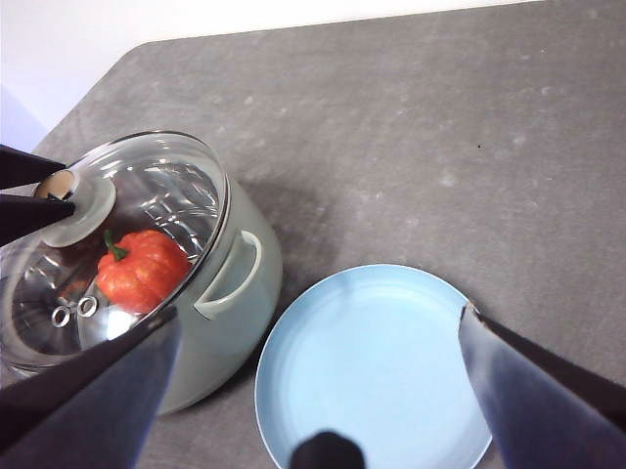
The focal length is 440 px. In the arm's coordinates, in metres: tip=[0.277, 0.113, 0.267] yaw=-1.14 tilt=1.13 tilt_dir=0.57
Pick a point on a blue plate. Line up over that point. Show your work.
Blue plate: at (362, 362)
Spot straight below the gripper: below the image
Offset right in the image: about -0.029 m
Offset up in the image: about 0.106 m
Image right, in the arm's axes = (cos(yaw), sin(yaw)) = (cos(-1.14), sin(-1.14)) = (0.418, -0.909)
Image up, in the arm's axes = (-sin(yaw), cos(yaw)) = (0.909, 0.418)
Move = offset right * image right + offset up * image up = -0.029 * (0.418, -0.909) + 0.106 * (0.909, 0.418) = (0.084, 0.071) m
New position = tip + move = (0.277, 0.113) + (0.084, 0.071) = (0.361, 0.184) m
Length of the move = sqrt(0.084^2 + 0.071^2) = 0.110 m
Lined up before moving (within 0.02 m)? 0.110 >= 0.02, so no
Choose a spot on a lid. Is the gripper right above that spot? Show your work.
Lid: at (159, 181)
Spot straight below the gripper: below the image
Offset right in the image: about -0.218 m
Offset up in the image: about 0.285 m
Image right, in the arm's axes = (cos(yaw), sin(yaw)) = (cos(-1.14), sin(-1.14)) = (0.418, -0.909)
Image up, in the arm's axes = (-sin(yaw), cos(yaw)) = (0.909, 0.418)
Move = offset right * image right + offset up * image up = -0.218 * (0.418, -0.909) + 0.285 * (0.909, 0.418) = (0.168, 0.317) m
New position = tip + move = (0.277, 0.113) + (0.168, 0.317) = (0.445, 0.430) m
Length of the move = sqrt(0.168^2 + 0.317^2) = 0.359 m
Lined up (within 0.02 m)? 0.359 >= 0.02, so no
